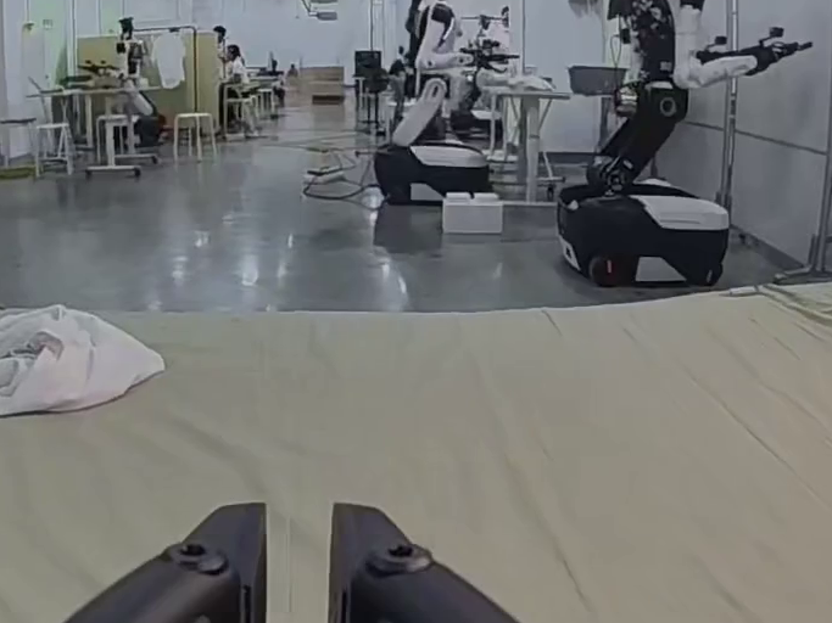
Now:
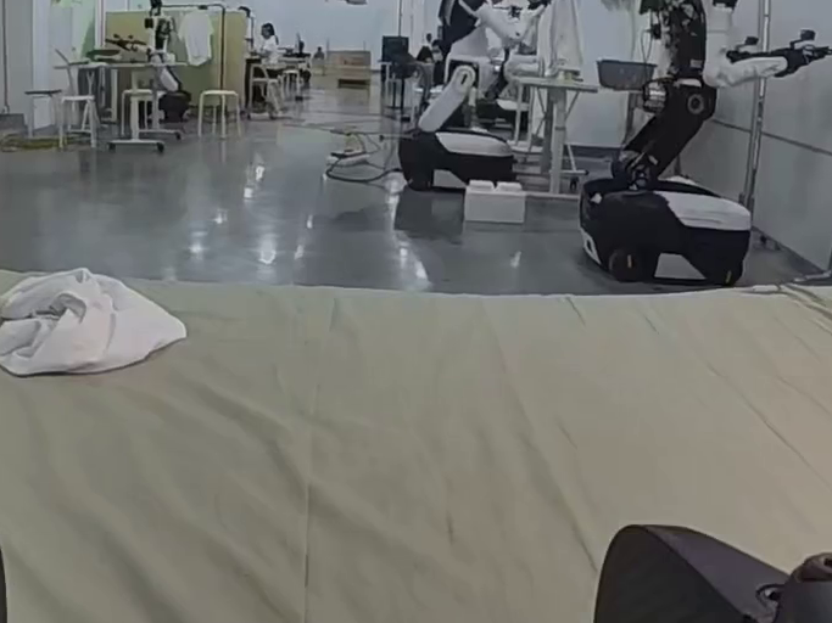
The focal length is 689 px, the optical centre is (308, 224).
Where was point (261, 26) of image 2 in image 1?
[230, 46]
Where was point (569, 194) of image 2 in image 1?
[546, 201]
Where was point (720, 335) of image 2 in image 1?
[698, 341]
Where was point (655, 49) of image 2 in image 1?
[625, 53]
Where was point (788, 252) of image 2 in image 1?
[767, 248]
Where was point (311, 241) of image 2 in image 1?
[292, 260]
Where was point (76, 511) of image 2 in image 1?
[59, 551]
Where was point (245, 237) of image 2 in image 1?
[226, 260]
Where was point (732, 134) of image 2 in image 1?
[706, 133]
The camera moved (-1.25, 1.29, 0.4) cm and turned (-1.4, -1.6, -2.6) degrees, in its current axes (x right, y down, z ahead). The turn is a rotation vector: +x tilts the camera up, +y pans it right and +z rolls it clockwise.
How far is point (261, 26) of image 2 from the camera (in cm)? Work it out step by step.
In image 1: (230, 46)
Lens distortion: small
Without the rotation = (230, 46) rotated by (1.4, 1.6, 2.6) degrees = (258, 25)
Parallax in x = 258 - 261 = -3 px, too small to triangulate
Depth ≈ 676.7 cm
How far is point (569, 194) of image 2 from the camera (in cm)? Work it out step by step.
In image 1: (546, 201)
Lens distortion: too large to triangulate
Depth ≈ 392.2 cm
